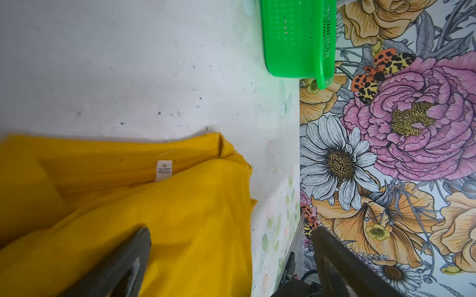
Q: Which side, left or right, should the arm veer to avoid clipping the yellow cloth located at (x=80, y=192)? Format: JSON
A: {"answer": "right"}
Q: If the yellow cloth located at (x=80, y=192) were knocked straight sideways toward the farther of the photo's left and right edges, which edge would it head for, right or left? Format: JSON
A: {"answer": "right"}
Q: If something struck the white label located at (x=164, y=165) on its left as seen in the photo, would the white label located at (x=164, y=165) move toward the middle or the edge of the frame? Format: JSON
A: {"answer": "the middle"}
